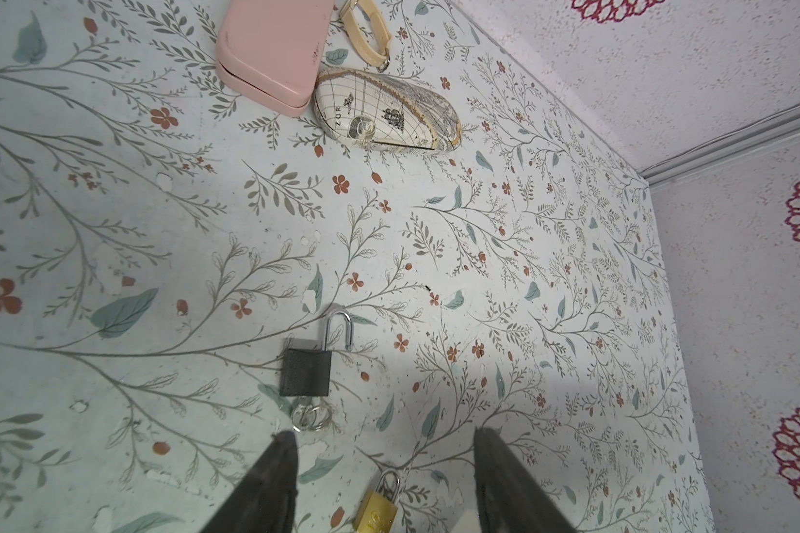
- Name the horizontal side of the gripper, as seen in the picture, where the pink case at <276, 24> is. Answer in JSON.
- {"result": "left"}
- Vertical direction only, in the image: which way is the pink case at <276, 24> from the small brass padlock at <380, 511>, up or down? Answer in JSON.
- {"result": "up"}
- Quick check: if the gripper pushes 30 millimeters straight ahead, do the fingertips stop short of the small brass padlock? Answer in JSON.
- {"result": true}
